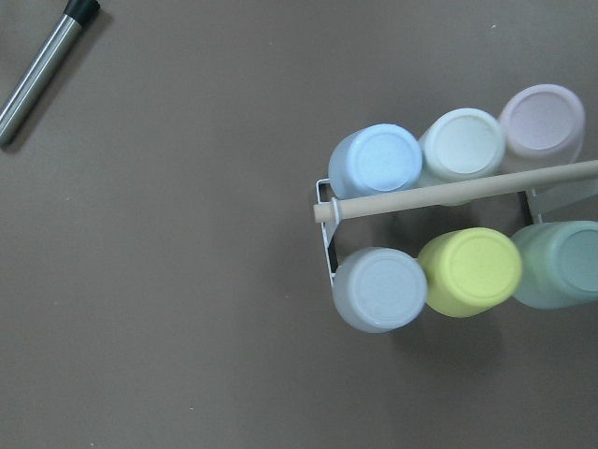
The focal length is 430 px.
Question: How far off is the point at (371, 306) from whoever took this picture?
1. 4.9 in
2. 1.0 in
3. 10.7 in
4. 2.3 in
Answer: 3

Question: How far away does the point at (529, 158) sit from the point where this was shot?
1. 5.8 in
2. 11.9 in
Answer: 2

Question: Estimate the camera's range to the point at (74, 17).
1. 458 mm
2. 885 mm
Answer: 1

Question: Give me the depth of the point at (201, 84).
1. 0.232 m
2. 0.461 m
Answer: 2

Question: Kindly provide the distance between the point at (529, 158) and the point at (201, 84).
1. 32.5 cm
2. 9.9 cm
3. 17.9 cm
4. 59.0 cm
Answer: 1

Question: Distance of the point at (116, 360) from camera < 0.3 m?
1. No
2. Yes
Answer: 1

